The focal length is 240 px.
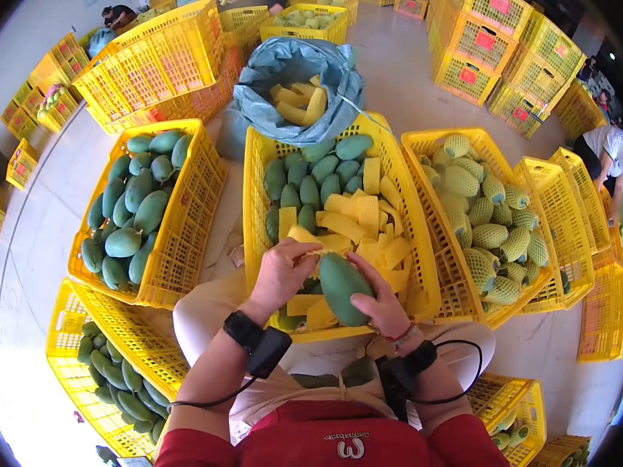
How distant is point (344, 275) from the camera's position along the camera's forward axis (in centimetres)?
32.7

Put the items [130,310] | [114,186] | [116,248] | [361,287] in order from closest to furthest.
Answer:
[361,287] → [116,248] → [114,186] → [130,310]

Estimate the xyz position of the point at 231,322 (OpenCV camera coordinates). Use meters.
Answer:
(-0.104, 0.116, 0.283)

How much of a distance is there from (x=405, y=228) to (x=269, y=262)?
0.43 m

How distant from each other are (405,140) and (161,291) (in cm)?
81.0

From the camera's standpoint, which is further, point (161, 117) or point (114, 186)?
point (161, 117)

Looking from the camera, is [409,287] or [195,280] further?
[195,280]

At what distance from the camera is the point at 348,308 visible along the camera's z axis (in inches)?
12.66

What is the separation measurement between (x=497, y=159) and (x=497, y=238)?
1.175ft

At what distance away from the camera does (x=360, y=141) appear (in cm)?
73.2

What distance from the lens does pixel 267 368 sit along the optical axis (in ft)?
0.84

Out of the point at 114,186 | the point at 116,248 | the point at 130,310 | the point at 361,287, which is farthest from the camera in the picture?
the point at 130,310

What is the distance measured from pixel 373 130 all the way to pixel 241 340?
70.0 centimetres

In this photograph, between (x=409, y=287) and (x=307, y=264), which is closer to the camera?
(x=307, y=264)

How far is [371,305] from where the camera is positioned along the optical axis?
302mm

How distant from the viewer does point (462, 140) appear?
657mm

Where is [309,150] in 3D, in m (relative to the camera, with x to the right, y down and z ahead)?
(-0.006, -0.253, 0.697)

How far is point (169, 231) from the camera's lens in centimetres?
56.9

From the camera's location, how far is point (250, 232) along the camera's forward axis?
1.698 feet

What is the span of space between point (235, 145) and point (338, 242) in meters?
0.56

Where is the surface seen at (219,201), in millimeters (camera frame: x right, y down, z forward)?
(-356, -124, 881)

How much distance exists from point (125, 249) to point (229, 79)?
3.508 feet

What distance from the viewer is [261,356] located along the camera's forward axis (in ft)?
0.84
